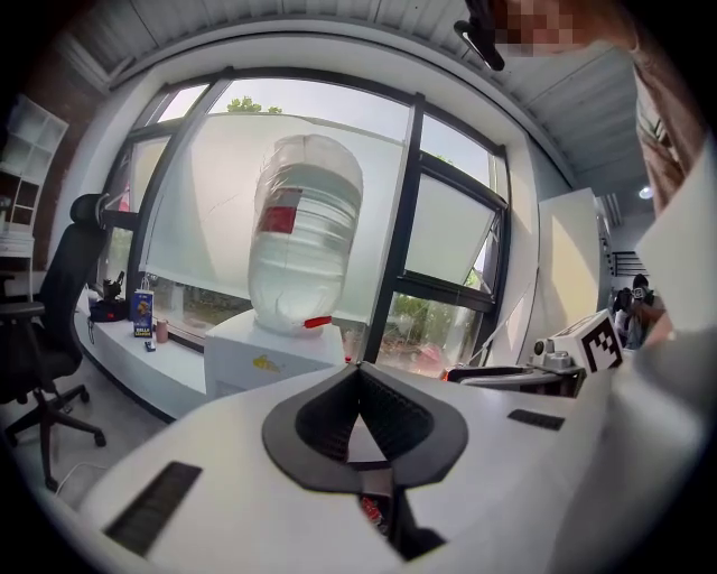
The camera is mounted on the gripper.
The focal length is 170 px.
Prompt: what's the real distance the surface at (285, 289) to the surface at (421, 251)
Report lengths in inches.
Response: 36.1 inches

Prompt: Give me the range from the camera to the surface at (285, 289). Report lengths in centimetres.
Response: 32.0 centimetres

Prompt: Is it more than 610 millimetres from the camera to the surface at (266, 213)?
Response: nope

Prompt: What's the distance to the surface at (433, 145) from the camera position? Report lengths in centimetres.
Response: 101.1 centimetres

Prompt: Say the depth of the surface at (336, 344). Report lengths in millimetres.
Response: 402 millimetres

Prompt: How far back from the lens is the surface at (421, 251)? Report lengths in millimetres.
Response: 1024 millimetres

